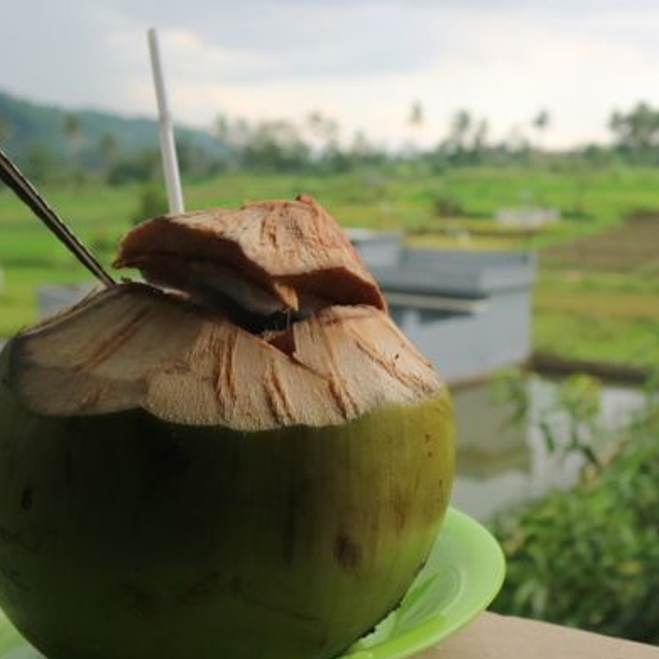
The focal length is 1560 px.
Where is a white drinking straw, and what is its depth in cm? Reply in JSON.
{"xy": [166, 132], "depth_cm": 61.9}
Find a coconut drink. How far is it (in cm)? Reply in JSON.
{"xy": [212, 458], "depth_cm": 52.3}
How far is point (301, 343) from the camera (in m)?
0.555
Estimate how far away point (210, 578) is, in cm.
52.6
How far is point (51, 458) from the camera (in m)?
0.528
